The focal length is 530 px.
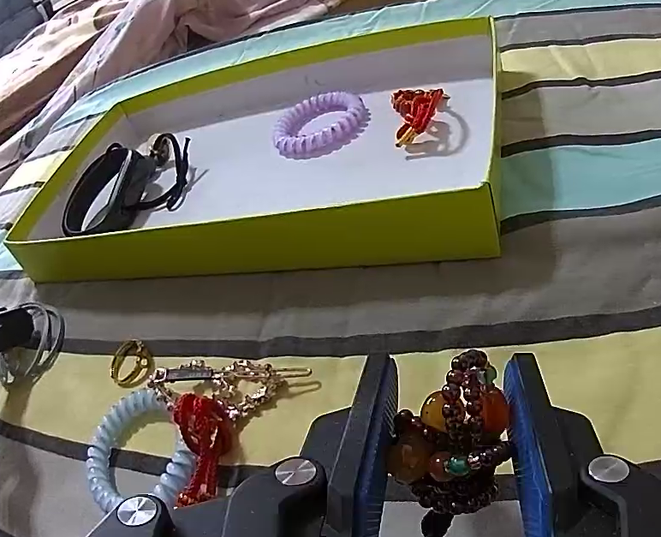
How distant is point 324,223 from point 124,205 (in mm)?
155

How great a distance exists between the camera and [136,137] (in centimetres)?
38.1

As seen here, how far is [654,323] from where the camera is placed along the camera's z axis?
14.3 cm

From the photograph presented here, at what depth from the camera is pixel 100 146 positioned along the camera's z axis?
1.157ft

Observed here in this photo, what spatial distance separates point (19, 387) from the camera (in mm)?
237

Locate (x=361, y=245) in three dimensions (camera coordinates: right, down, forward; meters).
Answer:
(0.012, -0.009, 0.195)

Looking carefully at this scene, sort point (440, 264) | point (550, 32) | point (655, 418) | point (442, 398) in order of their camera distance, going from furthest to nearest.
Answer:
point (550, 32) > point (440, 264) > point (655, 418) > point (442, 398)

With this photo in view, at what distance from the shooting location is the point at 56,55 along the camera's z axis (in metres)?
1.160

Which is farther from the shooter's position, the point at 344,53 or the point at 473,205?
the point at 344,53

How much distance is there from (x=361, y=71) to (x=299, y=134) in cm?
5.6

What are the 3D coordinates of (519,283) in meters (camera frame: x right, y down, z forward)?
(0.064, 0.006, 0.173)

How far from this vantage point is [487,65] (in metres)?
0.270

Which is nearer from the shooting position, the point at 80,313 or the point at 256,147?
the point at 80,313

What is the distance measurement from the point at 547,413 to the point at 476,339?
0.081m

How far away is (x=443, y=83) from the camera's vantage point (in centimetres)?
28.0

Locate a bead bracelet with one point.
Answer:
[450,438]

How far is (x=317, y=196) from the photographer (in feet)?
0.804

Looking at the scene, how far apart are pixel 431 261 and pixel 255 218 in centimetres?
6.8
